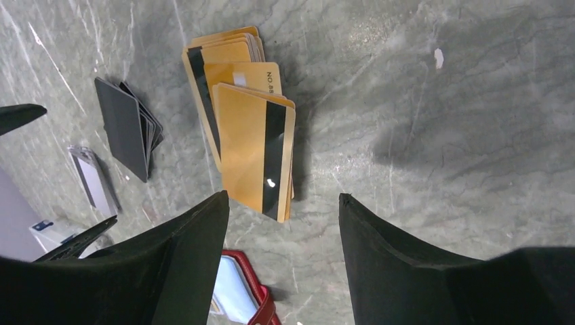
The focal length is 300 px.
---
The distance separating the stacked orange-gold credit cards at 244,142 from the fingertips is 2.1 inches.
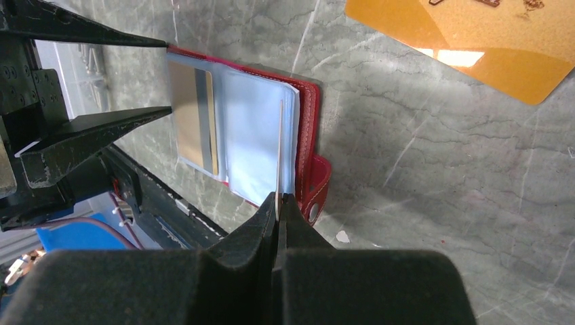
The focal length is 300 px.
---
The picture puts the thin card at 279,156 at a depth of 7.1 inches.
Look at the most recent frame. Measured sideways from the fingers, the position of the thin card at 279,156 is 0.1 inches left.
